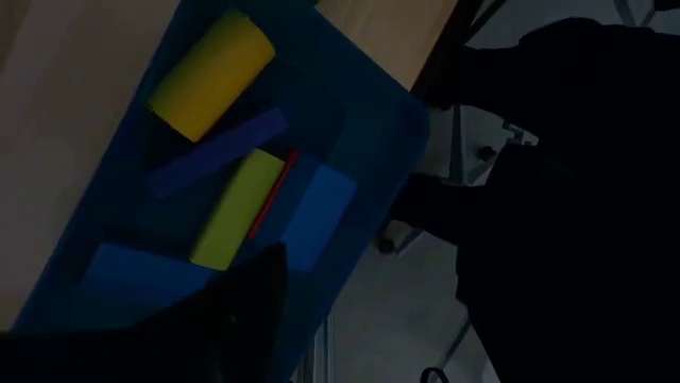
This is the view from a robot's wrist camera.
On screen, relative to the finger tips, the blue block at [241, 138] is higher.
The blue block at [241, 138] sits 9.7 centimeters from the gripper's fingertips.
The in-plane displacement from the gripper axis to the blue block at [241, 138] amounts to 6.0 centimeters left and 2.3 centimeters up.
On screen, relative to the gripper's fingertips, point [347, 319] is lower.
